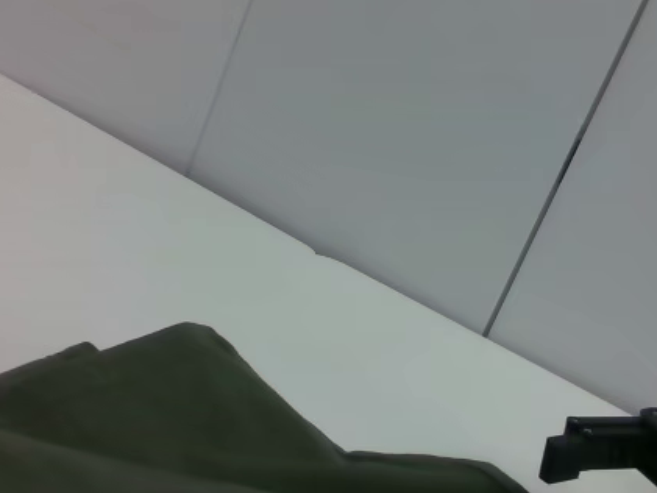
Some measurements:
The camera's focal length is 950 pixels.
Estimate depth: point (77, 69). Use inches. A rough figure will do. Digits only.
43

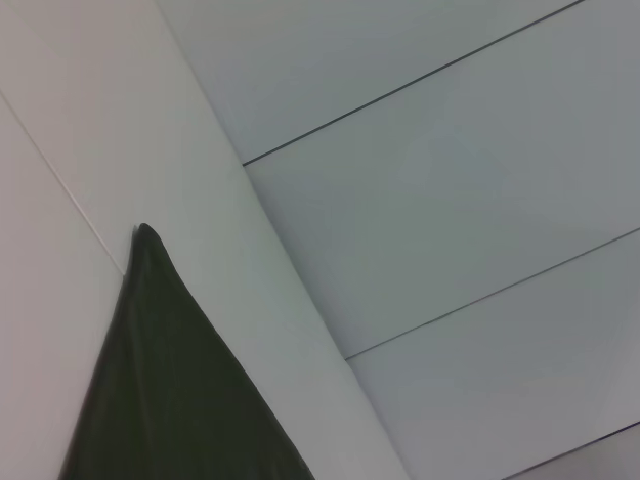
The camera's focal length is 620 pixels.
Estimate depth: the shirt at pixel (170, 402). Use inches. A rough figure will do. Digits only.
14

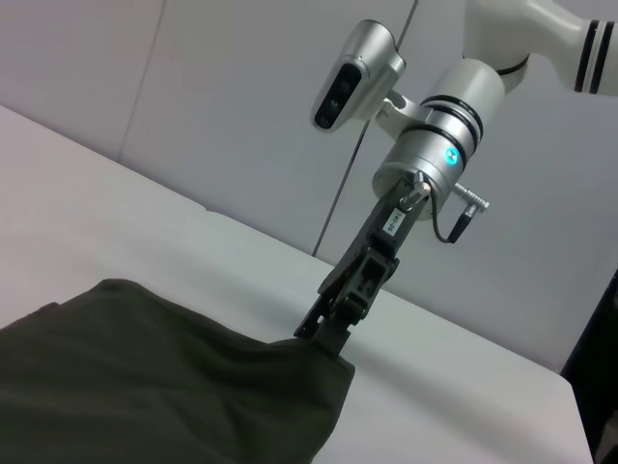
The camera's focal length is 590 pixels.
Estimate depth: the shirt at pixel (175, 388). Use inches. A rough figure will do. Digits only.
17

